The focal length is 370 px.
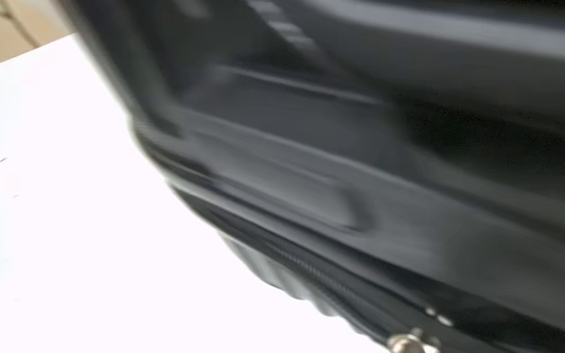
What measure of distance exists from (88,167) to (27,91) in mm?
184

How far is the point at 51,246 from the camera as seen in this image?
310 mm

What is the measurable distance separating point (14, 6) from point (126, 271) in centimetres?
49.5

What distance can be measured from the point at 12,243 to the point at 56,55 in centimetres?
29.2

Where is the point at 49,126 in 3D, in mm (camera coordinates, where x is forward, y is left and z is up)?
(430, 212, 41)

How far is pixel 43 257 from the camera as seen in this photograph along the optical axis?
0.995 ft

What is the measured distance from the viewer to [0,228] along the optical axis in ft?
1.110

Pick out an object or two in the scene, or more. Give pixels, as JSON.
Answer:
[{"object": "zipper track", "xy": [320, 281]}]

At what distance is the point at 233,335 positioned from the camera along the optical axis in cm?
21.8

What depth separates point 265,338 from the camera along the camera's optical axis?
21.1 centimetres

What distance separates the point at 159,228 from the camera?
0.295 meters

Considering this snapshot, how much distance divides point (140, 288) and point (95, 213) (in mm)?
89

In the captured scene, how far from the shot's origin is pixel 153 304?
25.0 centimetres

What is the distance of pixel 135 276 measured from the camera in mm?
269

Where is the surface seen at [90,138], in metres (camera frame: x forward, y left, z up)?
(0.399, 0.166, 0.029)
